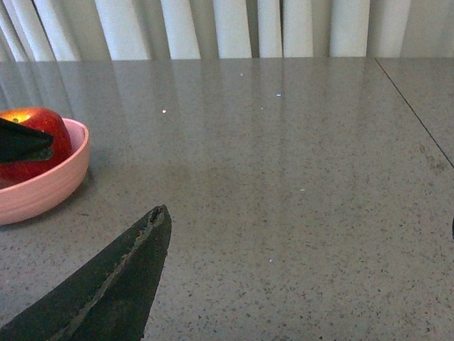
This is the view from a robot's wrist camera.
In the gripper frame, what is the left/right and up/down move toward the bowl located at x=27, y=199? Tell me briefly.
You'd move 21.4cm left and 12.4cm down.

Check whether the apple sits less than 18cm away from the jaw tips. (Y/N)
N

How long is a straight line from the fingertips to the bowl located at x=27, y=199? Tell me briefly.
About 28.9cm.

